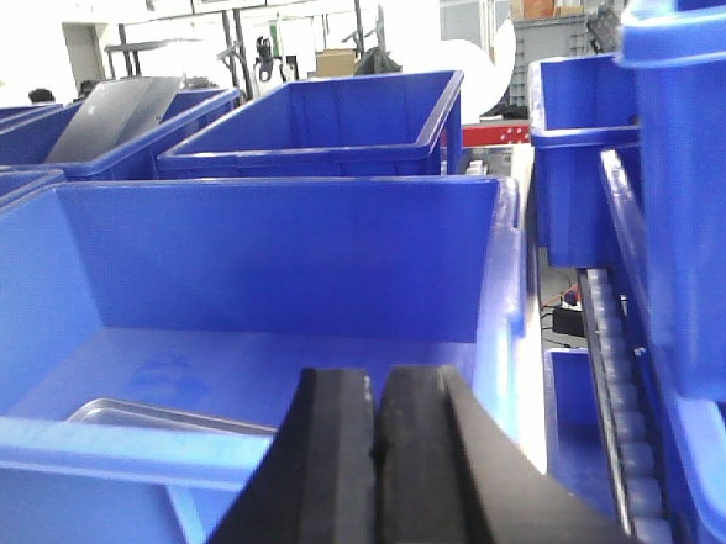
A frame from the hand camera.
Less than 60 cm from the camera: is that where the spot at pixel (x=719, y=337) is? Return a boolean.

true

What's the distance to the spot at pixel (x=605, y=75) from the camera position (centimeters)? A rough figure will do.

Roughly 101 cm from the viewpoint.

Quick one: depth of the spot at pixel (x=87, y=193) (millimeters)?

Roughly 614 mm from the viewpoint.

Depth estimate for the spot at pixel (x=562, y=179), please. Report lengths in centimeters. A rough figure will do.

Around 68 cm.

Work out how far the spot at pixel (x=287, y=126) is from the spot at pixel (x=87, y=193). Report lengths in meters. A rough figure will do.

I'd say 0.52 m.

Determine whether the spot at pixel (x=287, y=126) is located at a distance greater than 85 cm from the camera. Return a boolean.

true

